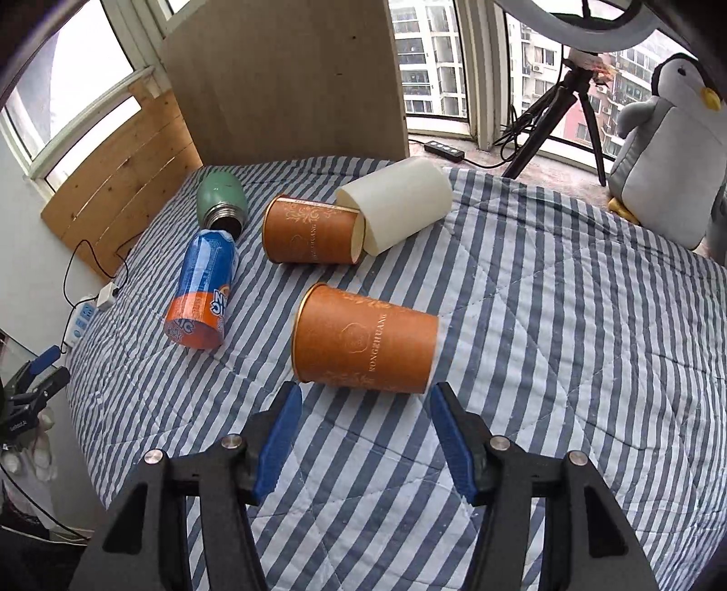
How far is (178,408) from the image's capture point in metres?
0.24

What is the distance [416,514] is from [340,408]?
0.10m

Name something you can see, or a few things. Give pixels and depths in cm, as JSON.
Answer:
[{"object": "white cup", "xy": [398, 210], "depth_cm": 23.0}, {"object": "orange paper cup", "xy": [366, 339], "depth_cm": 16.1}]

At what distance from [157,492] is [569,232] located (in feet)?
1.16

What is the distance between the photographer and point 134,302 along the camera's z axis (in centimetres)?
35.0

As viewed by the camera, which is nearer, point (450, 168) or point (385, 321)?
point (385, 321)

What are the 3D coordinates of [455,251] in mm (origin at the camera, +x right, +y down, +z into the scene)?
(86, -60, 253)

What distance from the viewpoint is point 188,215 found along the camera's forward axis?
0.44 meters

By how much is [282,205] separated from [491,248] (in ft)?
0.67

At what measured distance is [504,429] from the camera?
168mm

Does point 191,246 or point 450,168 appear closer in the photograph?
point 191,246

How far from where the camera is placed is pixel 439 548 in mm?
136

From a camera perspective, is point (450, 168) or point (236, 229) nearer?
point (450, 168)

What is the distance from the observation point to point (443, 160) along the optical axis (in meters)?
0.36

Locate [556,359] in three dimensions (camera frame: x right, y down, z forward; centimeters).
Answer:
(15.0, 3.5, 17.9)

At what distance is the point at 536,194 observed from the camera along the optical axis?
0.26 m

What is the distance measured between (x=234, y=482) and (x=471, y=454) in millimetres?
65

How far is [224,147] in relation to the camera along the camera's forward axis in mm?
485
